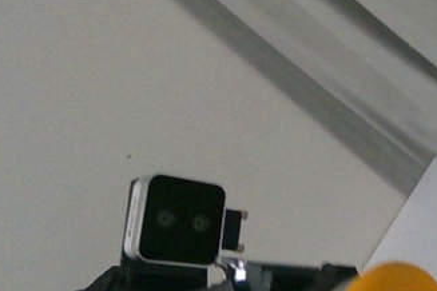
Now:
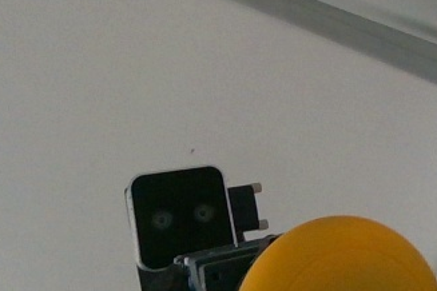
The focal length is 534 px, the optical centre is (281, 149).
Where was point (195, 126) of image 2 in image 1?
[140, 135]
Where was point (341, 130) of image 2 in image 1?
[273, 180]
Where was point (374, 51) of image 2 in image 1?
[323, 119]
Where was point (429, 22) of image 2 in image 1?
[377, 109]
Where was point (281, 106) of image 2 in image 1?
[225, 141]
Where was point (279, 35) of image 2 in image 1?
[244, 77]
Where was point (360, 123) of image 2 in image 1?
[291, 179]
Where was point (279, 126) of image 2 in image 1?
[218, 159]
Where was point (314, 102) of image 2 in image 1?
[257, 147]
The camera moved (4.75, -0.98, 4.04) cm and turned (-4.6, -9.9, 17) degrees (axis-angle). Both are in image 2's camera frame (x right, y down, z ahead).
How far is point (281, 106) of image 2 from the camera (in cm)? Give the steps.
In image 1: (225, 141)
Lens distortion: small
Without the rotation = (225, 141) rotated by (4.6, 9.9, -17) degrees = (310, 102)
Parallax in x = 310 − 281 = 29 px
Pixels from centre = 310 − 281 = 29 px
Depth = (focal length × move right − pixels from centre × move ahead) ÷ parallax = (534 × 4.75 − 29 × 4.04) ÷ 29 = (2536.5 − 117.16) ÷ 29 = 2419.34 ÷ 29 = 83.4 cm
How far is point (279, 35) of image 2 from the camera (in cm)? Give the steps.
In image 1: (244, 77)
Lens distortion: small
Without the rotation = (244, 77) rotated by (4.6, 9.9, -17) degrees = (309, 34)
Parallax in x = 309 − 279 = 30 px
Pixels from centre = 309 − 281 = 28 px
Depth = (focal length × move right − pixels from centre × move ahead) ÷ parallax = (534 × 4.75 − 28 × 4.04) ÷ 30 = (2536.5 − 113.12) ÷ 30 = 2423.38 ÷ 30 = 80.8 cm
